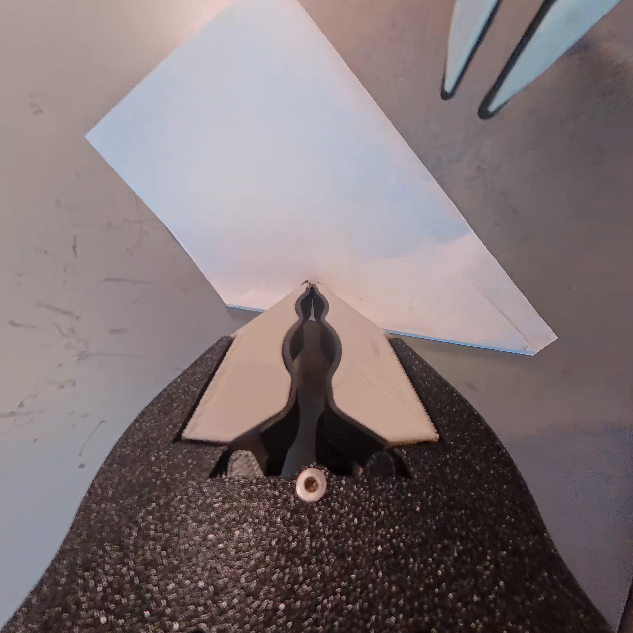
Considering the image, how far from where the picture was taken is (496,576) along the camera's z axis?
41 millimetres

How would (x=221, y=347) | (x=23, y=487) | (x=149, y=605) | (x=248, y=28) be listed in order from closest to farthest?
1. (x=149, y=605)
2. (x=221, y=347)
3. (x=23, y=487)
4. (x=248, y=28)

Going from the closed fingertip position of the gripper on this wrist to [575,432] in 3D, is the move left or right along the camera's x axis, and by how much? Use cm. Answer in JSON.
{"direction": "right", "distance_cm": 14.1}

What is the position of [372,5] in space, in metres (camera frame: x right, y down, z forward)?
(0.038, -0.213, 0.182)

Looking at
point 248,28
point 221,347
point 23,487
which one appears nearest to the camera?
point 221,347

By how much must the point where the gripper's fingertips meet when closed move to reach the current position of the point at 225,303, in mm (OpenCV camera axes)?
(-52, 7, 0)

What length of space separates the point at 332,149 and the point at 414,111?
60 mm

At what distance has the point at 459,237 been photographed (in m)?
0.160

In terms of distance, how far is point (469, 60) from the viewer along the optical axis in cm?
10.2

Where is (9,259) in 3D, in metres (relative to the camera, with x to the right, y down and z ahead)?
(-0.178, -0.033, 0.154)

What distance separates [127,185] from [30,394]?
0.424 ft

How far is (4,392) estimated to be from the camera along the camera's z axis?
0.144 metres

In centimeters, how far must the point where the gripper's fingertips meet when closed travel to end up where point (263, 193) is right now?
7.0

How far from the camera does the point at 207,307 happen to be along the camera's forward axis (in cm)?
15.2

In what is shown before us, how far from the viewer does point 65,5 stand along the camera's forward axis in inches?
7.02

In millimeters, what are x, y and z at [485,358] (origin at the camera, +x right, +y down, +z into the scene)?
(96, 24, 150)

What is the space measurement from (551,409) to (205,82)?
287 millimetres

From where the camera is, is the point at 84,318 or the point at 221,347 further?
the point at 84,318

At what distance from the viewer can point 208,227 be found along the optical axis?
15.9cm

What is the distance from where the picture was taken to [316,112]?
0.560ft

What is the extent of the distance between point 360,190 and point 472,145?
78 mm

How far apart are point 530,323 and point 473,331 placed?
33mm

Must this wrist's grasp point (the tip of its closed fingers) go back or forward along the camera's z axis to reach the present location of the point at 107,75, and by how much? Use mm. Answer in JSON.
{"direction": "forward", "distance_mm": 19}

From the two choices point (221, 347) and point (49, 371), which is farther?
point (49, 371)

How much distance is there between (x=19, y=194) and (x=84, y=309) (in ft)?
0.276

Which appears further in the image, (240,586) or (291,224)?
(291,224)

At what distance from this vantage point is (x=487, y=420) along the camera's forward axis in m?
0.145
